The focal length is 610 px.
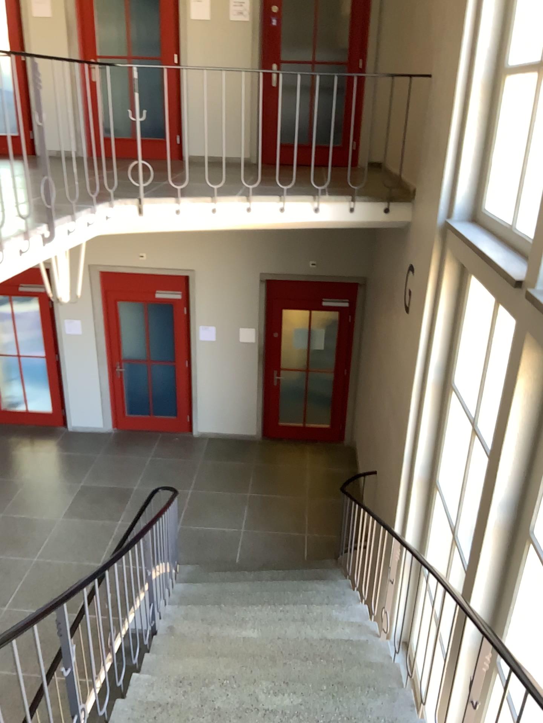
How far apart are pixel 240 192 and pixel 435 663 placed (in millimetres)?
3558

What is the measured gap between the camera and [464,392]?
405 cm

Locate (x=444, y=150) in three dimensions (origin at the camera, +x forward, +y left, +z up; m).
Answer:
(4.09, -1.17, 1.38)

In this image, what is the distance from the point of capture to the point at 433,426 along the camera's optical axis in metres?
4.63

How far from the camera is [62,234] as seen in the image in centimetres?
386

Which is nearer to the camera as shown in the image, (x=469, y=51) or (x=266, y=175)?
(x=469, y=51)

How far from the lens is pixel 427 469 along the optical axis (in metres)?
4.68

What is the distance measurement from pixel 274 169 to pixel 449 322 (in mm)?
1833

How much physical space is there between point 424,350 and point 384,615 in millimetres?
1967

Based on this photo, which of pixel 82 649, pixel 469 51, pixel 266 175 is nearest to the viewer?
pixel 82 649

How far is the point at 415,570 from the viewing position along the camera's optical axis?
3.64 metres

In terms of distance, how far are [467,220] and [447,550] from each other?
2.25 m

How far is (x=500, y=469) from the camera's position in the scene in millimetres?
2900

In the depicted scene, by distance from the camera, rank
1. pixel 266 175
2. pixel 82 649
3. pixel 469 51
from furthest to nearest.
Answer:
pixel 266 175, pixel 469 51, pixel 82 649

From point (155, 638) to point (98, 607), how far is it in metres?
1.38

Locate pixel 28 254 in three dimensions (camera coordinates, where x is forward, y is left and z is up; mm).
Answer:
(3457, 1382, 568)

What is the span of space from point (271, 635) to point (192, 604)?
751mm

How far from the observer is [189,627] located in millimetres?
4242

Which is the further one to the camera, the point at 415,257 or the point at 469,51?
the point at 415,257

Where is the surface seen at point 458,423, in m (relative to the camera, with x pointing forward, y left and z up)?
(4.19, -1.30, -0.49)

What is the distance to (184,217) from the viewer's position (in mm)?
4738

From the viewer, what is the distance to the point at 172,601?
4633 mm
